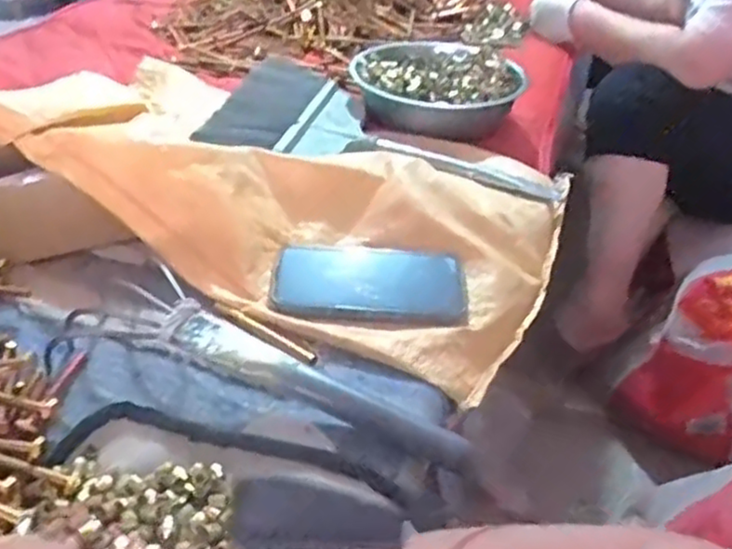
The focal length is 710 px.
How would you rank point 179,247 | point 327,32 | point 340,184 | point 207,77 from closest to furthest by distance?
point 179,247 < point 340,184 < point 207,77 < point 327,32

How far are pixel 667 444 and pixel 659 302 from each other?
233 millimetres

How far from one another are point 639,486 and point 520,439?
0.703ft

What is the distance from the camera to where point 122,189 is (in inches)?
23.36

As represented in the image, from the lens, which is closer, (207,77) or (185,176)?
(185,176)

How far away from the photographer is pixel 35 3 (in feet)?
3.755

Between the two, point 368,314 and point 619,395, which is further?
point 619,395

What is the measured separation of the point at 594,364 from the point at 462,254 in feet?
2.104

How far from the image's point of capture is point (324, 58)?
1033 millimetres

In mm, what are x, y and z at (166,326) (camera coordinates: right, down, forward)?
(-138, 36, 492)

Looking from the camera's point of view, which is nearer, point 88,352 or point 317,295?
point 88,352

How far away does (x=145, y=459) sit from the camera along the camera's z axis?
1.528 feet

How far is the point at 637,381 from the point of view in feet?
3.698

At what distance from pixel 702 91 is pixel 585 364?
1.688 feet

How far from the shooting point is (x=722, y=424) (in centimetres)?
111.9

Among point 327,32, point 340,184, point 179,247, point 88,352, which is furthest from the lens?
point 327,32

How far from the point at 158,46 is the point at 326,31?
0.823 feet

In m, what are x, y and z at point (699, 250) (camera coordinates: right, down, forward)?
(0.537, -0.038, 1.148)

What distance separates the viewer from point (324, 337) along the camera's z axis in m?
0.565

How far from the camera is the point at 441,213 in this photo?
0.661m

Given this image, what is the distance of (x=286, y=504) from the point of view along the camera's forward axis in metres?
0.280

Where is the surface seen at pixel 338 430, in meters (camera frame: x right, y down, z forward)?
(-0.019, 0.106, 0.486)

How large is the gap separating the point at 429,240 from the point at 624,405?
66.8cm
